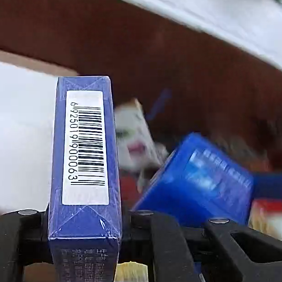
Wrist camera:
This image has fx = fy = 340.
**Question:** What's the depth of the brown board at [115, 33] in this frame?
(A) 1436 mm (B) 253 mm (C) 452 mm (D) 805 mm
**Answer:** C

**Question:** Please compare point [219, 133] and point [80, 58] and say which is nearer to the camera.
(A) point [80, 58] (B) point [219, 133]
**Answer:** A

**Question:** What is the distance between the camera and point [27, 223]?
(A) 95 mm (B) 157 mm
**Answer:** A

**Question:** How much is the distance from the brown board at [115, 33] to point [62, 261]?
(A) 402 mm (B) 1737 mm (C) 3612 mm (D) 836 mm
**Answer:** A

